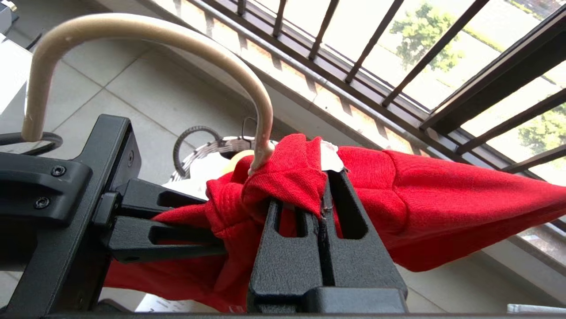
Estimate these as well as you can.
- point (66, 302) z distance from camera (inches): 5
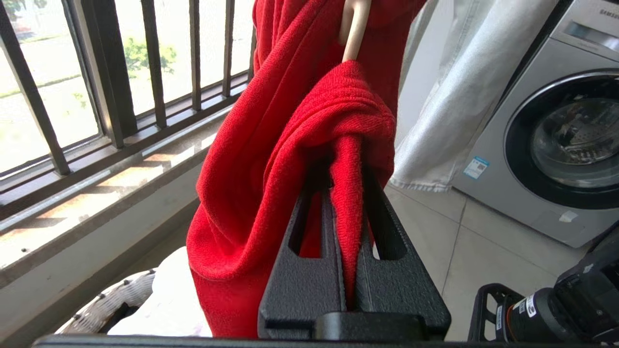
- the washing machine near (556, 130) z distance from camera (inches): 53
